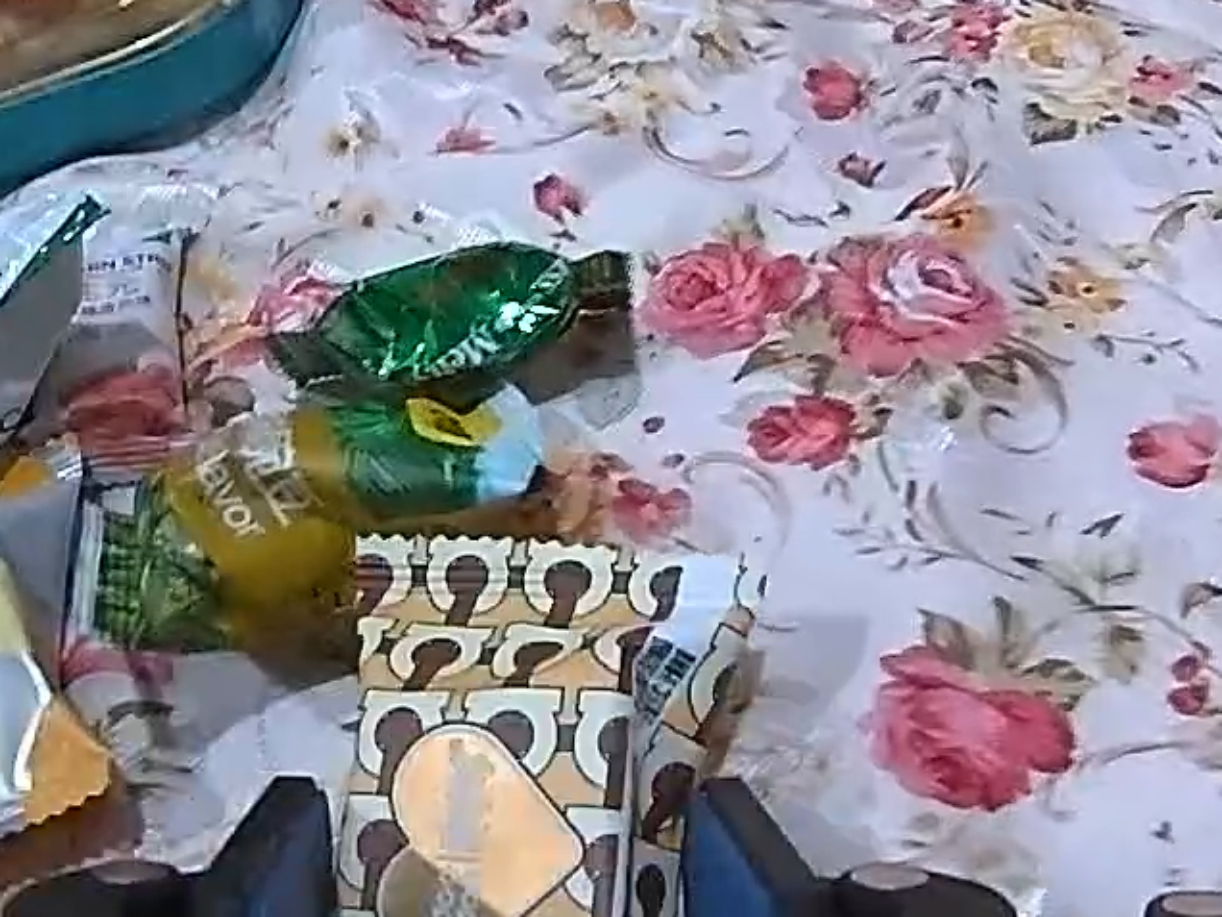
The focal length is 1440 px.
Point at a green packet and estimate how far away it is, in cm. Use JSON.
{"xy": [454, 320], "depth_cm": 21.1}
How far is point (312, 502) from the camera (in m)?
0.186
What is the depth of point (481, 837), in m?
0.137
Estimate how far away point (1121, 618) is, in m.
0.179
